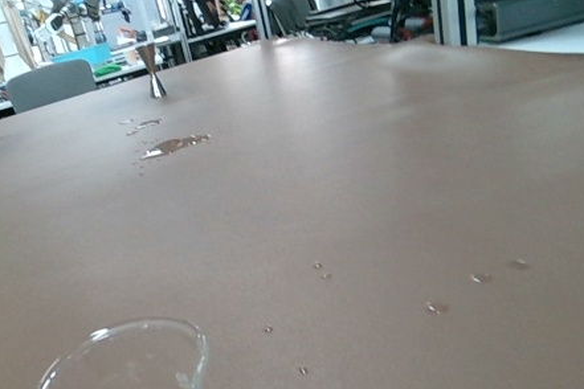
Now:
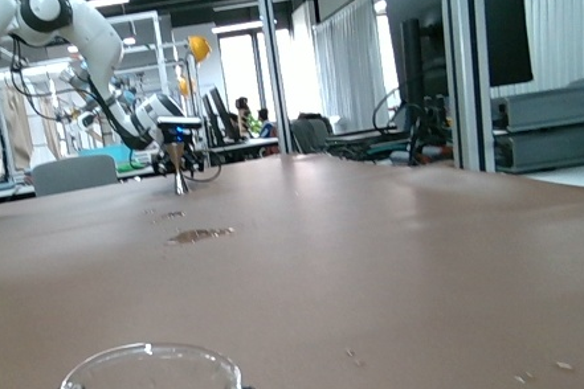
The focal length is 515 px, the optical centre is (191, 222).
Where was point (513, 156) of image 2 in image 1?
[496, 23]
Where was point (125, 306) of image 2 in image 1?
[104, 232]
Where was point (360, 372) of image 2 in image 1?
[327, 285]
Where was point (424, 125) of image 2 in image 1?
out of view
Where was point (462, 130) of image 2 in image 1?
[442, 0]
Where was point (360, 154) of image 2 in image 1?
[341, 33]
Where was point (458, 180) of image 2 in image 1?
[438, 58]
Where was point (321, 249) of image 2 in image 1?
[296, 150]
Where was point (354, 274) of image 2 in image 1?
[327, 177]
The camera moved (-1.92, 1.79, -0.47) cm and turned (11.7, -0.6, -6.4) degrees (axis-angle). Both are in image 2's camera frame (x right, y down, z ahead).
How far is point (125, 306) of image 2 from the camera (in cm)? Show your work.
Same point in image 1: (104, 232)
Lens distortion: small
Without the rotation = (104, 232) rotated by (-11.7, 0.6, 6.4) degrees = (101, 329)
Disparity in x = 101 − 125 = -24 px
Pixels from centre = 101 − 191 = -90 px
Depth = (focal length × move right − pixels from centre × move ahead) ÷ disparity = (515 × (-1.92) − (-90) × (-0.47)) ÷ (-24) = (-988.8 − 42.3) ÷ (-24) = -1031.1 ÷ (-24) = 43.0 cm
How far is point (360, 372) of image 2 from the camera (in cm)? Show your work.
Same point in image 1: (327, 285)
Lens distortion: small
Without the rotation = (327, 285) rotated by (-11.7, 0.6, 6.4) degrees = (325, 412)
Disparity in y = 412 − 372 = 40 px
Pixels from centre = 412 − 222 = 190 px
Depth = (focal length × move down − pixels from centre × move ahead) ÷ disparity = (515 × 1.79 − 190 × (-0.47)) ÷ 40 = (921.85 − (-89.3)) ÷ 40 = 1011.15 ÷ 40 = 25.3 cm
